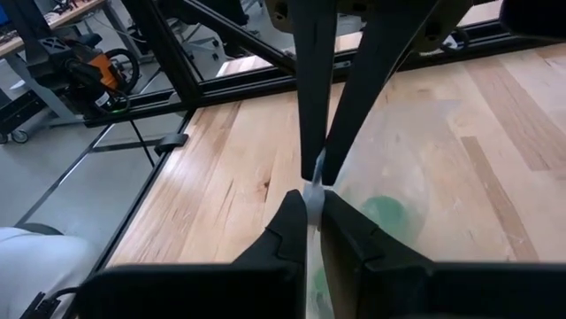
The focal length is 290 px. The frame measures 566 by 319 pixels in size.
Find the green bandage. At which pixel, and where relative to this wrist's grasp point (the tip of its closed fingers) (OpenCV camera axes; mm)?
(386, 213), offset (92, 34, 168)

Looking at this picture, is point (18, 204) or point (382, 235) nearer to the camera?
point (382, 235)

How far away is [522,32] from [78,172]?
247.8 cm

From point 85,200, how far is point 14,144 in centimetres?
170.7

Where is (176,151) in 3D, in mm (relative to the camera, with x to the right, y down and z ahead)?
(-170, -12, 461)

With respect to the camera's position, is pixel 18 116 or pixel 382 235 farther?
pixel 18 116

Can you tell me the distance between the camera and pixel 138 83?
2893 millimetres

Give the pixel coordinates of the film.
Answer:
[311,267]

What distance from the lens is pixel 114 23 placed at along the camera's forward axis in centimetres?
298.0

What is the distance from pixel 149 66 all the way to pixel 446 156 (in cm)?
346.4

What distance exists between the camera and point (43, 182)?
6.768 ft

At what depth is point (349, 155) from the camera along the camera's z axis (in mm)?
346

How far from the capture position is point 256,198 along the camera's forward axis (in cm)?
34.0

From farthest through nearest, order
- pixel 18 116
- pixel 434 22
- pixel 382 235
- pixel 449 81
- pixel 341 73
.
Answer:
pixel 18 116 > pixel 341 73 > pixel 449 81 > pixel 434 22 > pixel 382 235

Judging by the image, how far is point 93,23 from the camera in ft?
9.92

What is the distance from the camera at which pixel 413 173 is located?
30.1 cm

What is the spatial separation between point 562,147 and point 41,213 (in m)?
2.38

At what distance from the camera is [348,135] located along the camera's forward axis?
93 mm

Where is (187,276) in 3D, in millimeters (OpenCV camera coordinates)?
(-11, 14, 34)
